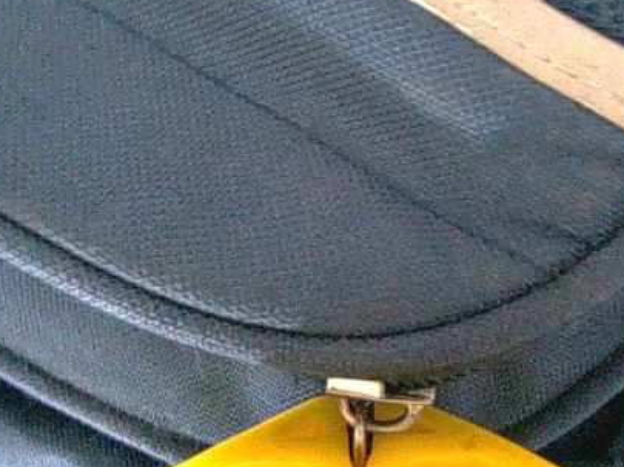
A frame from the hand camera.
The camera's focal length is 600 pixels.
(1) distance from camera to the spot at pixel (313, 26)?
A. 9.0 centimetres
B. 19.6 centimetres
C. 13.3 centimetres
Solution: A.
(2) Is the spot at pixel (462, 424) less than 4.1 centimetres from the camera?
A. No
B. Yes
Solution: A.
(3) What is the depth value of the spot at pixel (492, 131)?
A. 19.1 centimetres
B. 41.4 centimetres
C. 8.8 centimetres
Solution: C.
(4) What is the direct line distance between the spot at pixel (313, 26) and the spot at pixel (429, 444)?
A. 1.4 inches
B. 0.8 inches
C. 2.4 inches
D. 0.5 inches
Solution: C.
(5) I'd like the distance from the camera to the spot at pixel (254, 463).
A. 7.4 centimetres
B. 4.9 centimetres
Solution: A.
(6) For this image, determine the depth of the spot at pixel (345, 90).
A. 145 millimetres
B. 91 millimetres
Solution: B.
